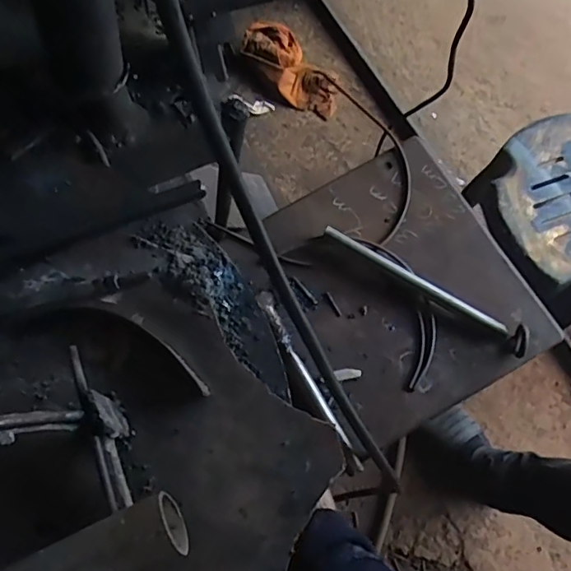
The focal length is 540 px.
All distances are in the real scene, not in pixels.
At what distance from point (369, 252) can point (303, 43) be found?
3.113 ft

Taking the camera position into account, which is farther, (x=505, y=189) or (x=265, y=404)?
(x=505, y=189)

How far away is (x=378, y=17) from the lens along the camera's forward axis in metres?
1.481

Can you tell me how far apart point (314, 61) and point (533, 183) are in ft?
2.565

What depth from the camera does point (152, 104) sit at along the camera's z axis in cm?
43.8

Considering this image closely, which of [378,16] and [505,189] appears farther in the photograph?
[378,16]

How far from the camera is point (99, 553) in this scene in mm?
249

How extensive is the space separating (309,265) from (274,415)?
1.280 feet

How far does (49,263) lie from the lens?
356mm

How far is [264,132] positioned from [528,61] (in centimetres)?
78.0

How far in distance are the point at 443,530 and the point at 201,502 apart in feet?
3.021

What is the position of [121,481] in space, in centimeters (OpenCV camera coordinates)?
(-8.9, 10.7, 29.2)

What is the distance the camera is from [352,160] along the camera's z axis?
1323 millimetres

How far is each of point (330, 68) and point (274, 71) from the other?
151mm

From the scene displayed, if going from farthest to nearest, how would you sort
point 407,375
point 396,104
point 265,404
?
1. point 396,104
2. point 407,375
3. point 265,404

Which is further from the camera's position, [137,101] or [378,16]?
[378,16]

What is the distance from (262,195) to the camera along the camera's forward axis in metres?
1.169

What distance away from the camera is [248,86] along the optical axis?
53.15 inches

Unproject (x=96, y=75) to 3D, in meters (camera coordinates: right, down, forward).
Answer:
(-0.129, -0.143, 0.366)

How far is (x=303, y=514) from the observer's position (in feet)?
0.963

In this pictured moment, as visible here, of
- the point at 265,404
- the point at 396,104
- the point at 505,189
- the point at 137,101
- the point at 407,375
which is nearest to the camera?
the point at 265,404

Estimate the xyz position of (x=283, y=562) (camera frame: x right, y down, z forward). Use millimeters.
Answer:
(-1, 149, 288)

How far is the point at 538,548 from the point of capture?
105.5 cm
